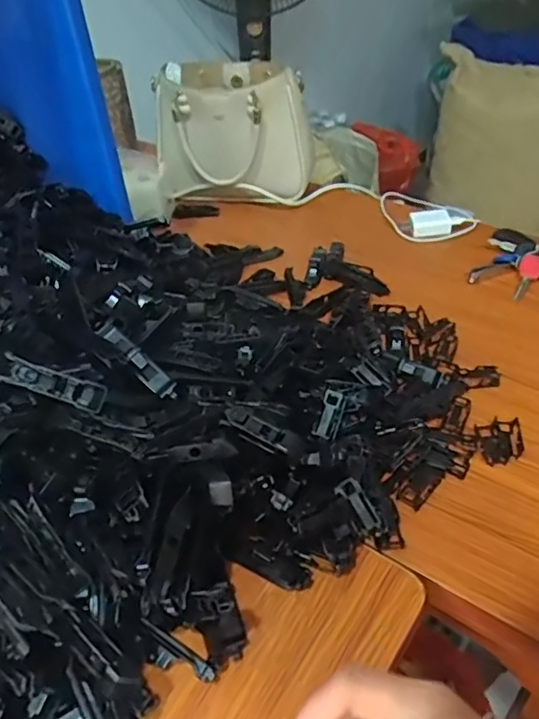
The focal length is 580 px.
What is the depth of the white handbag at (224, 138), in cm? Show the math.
Edge pixels: (157, 130), (310, 130)
Physical span ≈ 22.3 cm
Span in pixels = 310 - 157 = 153 px
Distance = focal length × physical span / span in pixels = 580 × 22.3 / 153 = 84.5 cm
